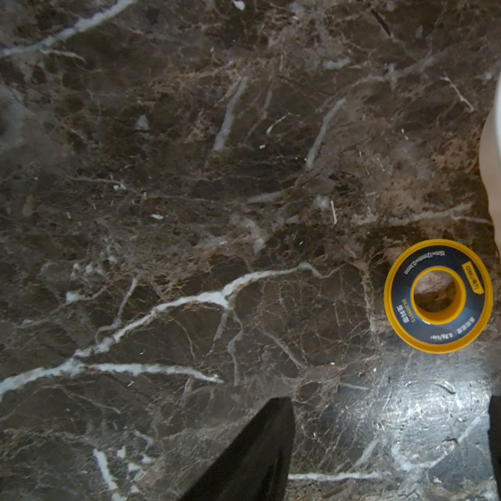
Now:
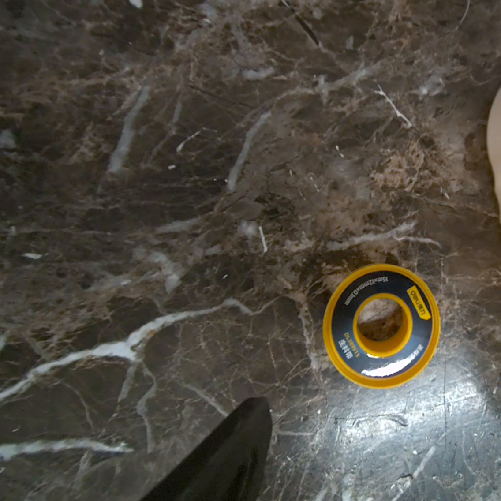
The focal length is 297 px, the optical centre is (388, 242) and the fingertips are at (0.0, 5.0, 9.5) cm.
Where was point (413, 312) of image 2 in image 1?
[466, 286]
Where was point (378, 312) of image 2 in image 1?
[432, 286]
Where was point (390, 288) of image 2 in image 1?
[446, 262]
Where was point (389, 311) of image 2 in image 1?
[443, 285]
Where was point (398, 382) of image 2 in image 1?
[449, 349]
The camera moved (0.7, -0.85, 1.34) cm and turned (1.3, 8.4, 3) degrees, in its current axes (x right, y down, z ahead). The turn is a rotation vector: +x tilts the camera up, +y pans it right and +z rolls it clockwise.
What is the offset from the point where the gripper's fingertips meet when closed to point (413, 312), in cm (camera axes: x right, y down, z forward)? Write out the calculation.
In image 1: (466, 286)
Lens distortion: small, but non-square pixels can throw off triangulation
Depth by eye ≈ 14.5 cm
Right of the camera ≈ 1.2 cm
Down from the camera ≈ 3.2 cm
Offset = (right, down, depth) - fingertips = (1.2, 3.2, 14.5) - (0.0, 5.0, 9.5) = (1.2, -1.8, 5.0) cm
Is that point where the fingertips would close? no
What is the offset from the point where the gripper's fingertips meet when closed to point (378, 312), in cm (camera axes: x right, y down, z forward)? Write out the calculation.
In image 1: (432, 286)
Lens distortion: small
Without the rotation = (432, 286) rotated by (-1.3, -8.4, -3) degrees = (391, 291)
Parallax in y = 291 - 312 = -21 px
Pixels from centre = 291 - 242 = 49 px
Depth = (focal length * move down - pixels from centre * move ahead) / parallax = (297 * (-0.85) - 49 * 1.34) / (-21) = (-252.45 - 65.66) / (-21) = -318.11 / (-21) = 15.1 cm
Right of the camera ≈ -0.5 cm
Down from the camera ≈ 3.4 cm
Offset = (right, down, depth) - fingertips = (-0.5, 3.4, 15.1) - (0.0, 5.0, 9.5) = (-0.5, -1.6, 5.6) cm
Is that point where the fingertips would close? no
